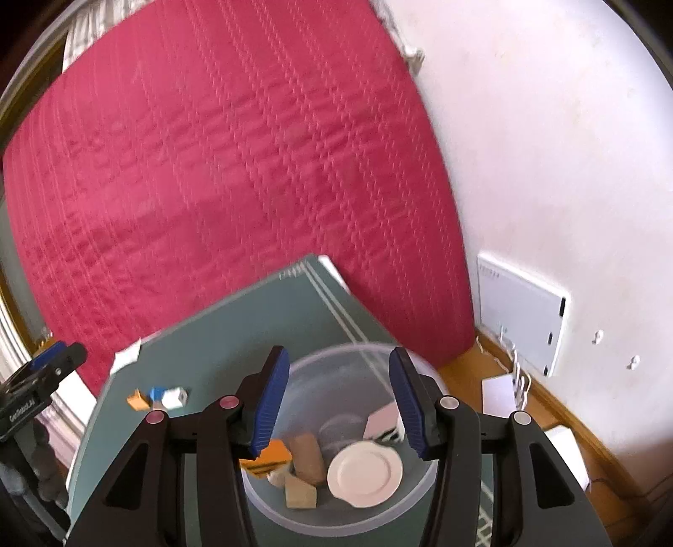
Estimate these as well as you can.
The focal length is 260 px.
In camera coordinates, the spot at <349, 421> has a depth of 0.252 meters.
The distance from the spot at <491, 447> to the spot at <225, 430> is 0.083 meters.
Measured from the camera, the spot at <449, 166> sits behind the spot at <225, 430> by 0.704 meters.
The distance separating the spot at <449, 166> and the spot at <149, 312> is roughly 1.119 meters.
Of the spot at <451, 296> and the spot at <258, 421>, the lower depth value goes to the spot at <258, 421>.
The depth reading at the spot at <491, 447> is 0.061 meters.
